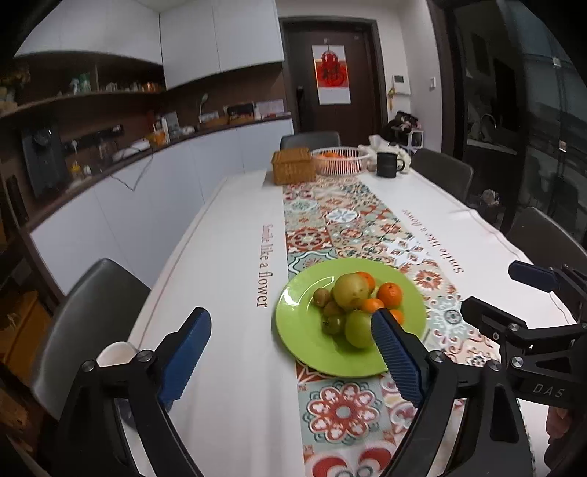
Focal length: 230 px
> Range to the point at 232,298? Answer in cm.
About 38.0 centimetres.
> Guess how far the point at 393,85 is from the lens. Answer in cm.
162.5 centimetres or so.
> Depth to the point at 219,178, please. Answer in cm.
I'd say 183.0 centimetres.
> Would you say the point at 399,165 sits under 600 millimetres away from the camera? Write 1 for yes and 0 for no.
0
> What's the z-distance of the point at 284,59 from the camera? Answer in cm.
Around 132.0 centimetres.
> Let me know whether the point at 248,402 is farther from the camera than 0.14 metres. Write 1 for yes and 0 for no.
1
